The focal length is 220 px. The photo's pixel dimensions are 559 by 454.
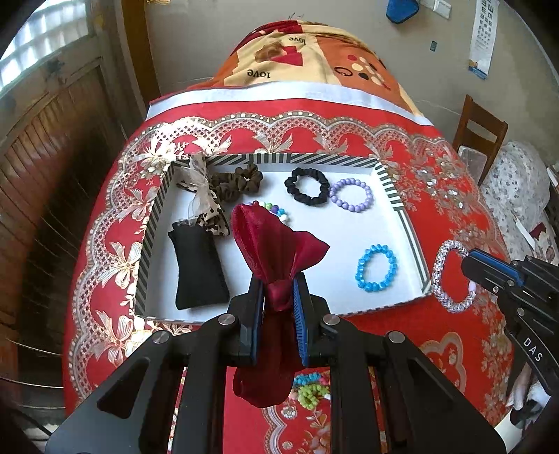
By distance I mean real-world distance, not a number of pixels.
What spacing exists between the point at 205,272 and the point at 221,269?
2.3 centimetres

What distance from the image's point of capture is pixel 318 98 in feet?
1.23

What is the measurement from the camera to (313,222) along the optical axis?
27.8 cm

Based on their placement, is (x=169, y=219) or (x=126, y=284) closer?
(x=126, y=284)

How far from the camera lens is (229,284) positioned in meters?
0.23

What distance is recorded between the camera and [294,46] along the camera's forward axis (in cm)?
44.2

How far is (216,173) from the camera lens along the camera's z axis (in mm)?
288

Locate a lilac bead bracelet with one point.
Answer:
[351,195]

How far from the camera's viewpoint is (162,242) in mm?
244

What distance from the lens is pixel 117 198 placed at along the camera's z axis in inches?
11.43

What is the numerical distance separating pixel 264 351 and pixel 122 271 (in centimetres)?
23.9

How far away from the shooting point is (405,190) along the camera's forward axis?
329mm

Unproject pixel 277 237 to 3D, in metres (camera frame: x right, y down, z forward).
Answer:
(0.000, 0.005, 0.115)

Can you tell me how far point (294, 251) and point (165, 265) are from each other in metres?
0.18

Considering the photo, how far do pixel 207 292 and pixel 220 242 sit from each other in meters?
0.07

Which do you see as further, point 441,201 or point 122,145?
point 122,145

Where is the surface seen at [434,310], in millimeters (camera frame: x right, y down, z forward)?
(212, 110, 217)

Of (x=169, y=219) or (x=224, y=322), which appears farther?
(x=169, y=219)
